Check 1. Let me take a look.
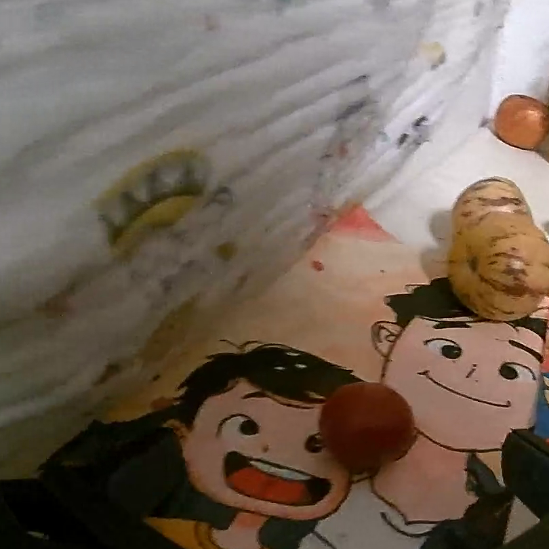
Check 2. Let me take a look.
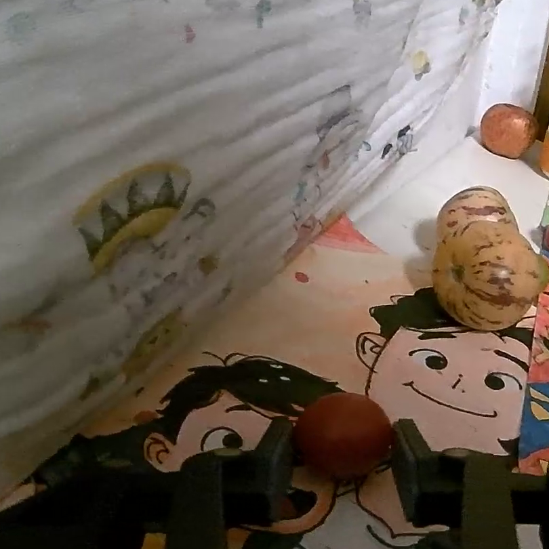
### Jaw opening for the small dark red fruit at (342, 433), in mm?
32

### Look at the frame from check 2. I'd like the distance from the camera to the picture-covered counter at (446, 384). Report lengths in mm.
214

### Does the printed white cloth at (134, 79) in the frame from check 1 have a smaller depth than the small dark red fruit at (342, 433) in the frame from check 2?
Yes.

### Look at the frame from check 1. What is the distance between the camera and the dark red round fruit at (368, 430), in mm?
159

